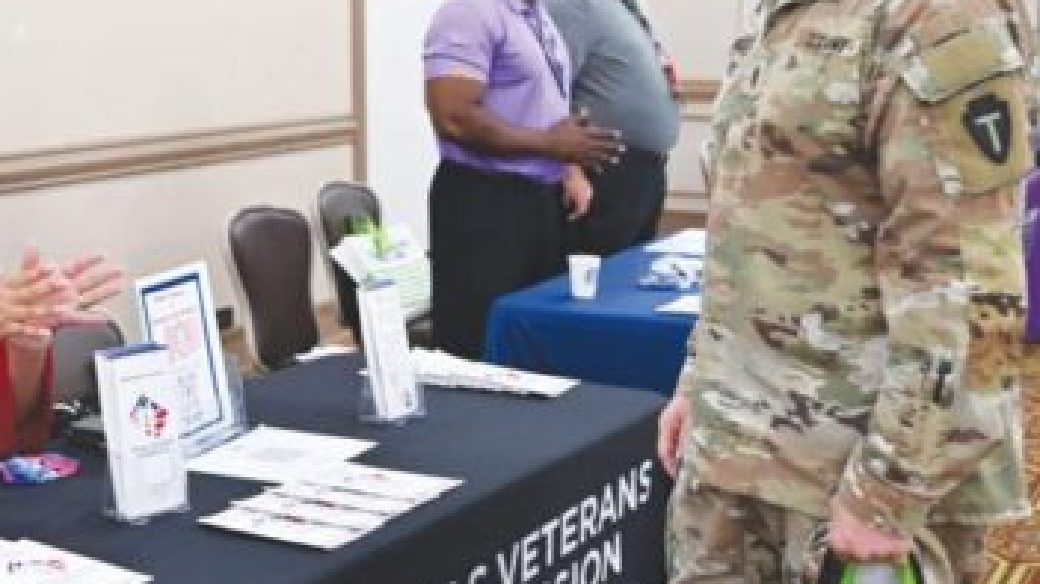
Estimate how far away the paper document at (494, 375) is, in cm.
267.2
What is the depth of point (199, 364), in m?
2.23
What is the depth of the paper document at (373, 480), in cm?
210.5
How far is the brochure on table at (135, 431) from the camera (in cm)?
194.3
